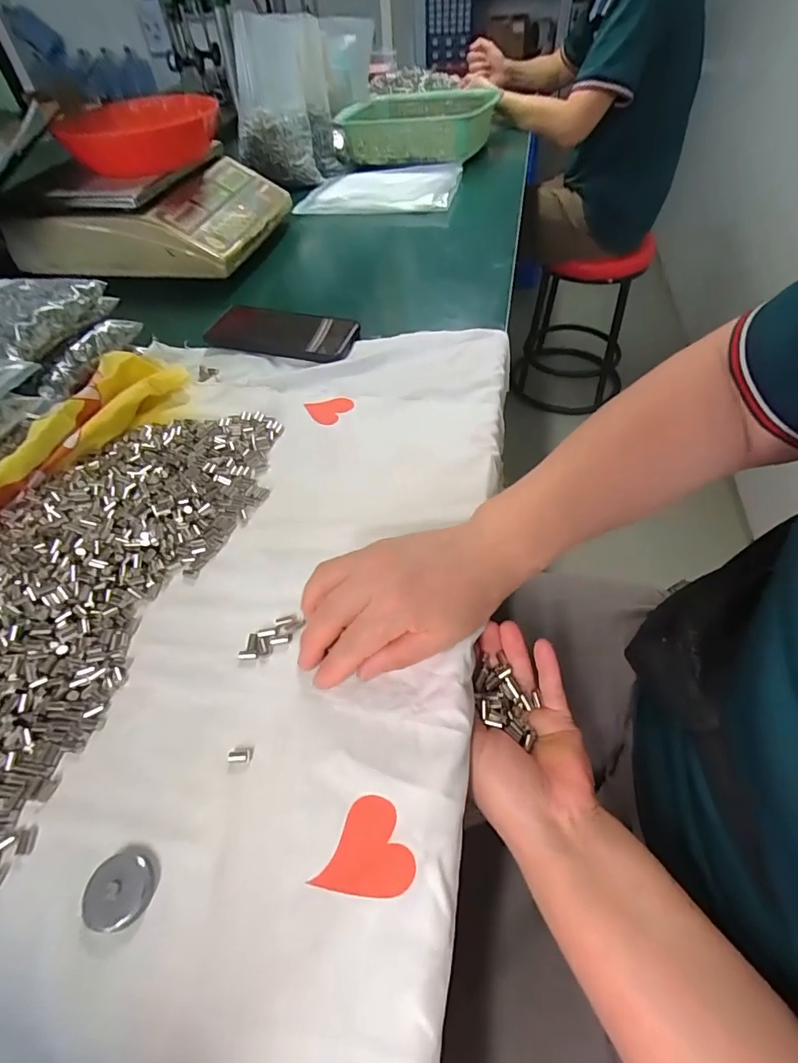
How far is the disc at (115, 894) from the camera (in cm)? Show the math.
Endpoints: (147, 847), (93, 932)
True size ≈ 4.7 cm
Size in the image = √((147 − 93)² + (932 − 847)²) = 101 px
Focal length ≈ 470 px
Distance = focal length × true size ÷ size in the image = 470 × 4.7 ÷ 101 = 21.9 cm
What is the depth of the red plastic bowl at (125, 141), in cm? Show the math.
Endpoints: (54, 137), (219, 106)
True size ≈ 22.5 cm
Size in the image = √((219 − 54)² + (137 − 106)²) = 168 px
Distance = focal length × true size ÷ size in the image = 470 × 22.5 ÷ 168 = 62.9 cm
